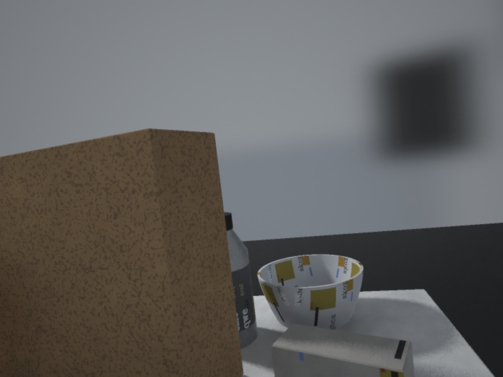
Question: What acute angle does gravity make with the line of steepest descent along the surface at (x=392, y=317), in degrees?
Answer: approximately 90°

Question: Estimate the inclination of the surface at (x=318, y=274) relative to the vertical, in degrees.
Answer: approximately 17°

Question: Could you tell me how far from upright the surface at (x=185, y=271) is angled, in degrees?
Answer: approximately 0°

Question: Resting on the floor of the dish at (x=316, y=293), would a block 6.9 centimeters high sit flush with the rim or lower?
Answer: no

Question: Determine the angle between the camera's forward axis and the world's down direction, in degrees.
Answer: approximately 86°

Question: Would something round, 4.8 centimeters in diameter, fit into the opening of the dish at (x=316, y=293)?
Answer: yes

